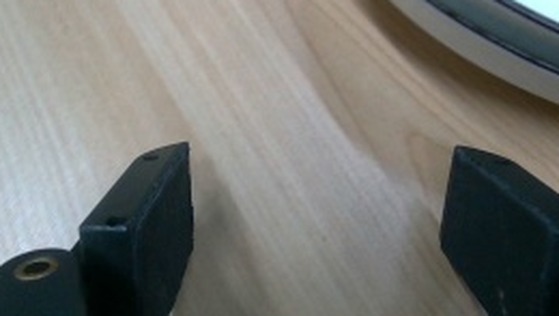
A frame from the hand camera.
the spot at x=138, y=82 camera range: 13 centimetres
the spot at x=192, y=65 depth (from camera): 13 centimetres
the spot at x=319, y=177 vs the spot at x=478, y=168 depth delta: 3 centimetres
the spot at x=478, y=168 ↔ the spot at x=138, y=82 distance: 9 centimetres
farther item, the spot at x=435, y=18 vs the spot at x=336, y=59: The spot at x=336, y=59
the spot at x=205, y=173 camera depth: 11 centimetres
